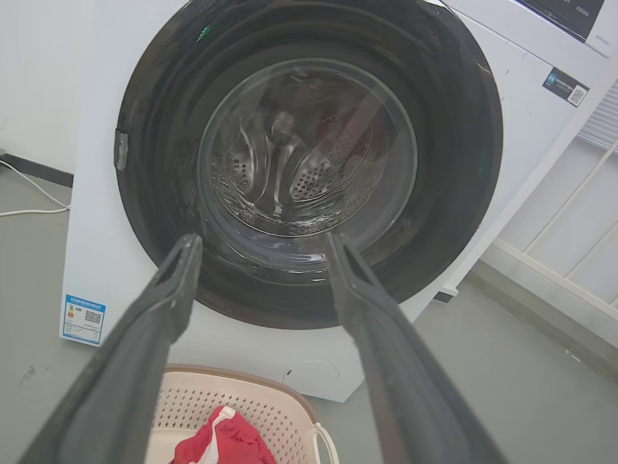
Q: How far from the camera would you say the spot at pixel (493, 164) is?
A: 422 mm
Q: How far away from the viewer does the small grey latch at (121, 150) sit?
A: 356 mm
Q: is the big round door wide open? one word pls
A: No
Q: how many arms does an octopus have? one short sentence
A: An octopus has eight arms.
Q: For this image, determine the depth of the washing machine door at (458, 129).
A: 404 mm
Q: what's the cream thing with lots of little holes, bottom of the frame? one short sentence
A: It's a plastic laundry basket.
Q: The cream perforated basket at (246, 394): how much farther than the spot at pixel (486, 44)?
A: 146 mm
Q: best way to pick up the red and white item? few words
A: Pinch a fold from above, lift gently
